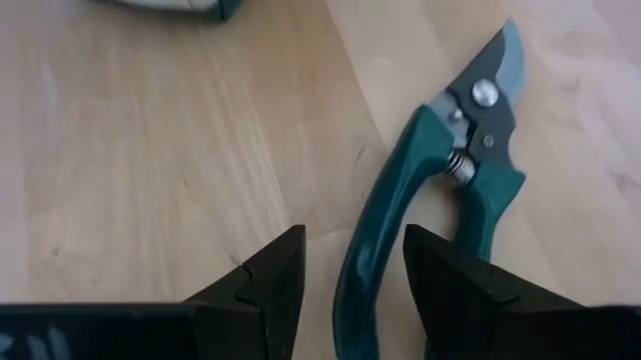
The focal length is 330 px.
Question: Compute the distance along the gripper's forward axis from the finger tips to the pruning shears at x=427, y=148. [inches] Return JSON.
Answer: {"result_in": 0.8}

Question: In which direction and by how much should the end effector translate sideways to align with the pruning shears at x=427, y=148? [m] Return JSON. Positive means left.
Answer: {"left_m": -0.028}

